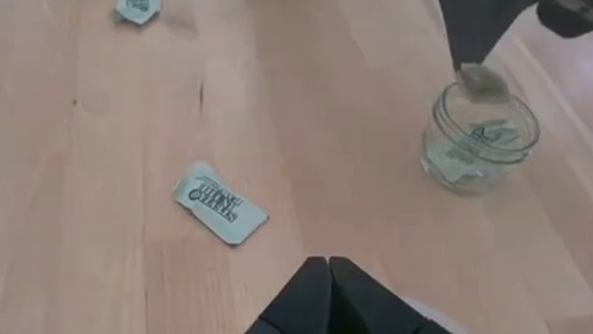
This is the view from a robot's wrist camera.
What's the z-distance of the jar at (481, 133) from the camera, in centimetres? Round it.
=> About 33 cm
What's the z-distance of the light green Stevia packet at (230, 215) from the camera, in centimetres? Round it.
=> About 29 cm
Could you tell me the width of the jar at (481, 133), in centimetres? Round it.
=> About 7 cm
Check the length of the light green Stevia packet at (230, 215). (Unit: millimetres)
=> About 56 mm
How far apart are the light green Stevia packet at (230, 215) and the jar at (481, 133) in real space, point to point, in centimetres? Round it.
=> About 18 cm
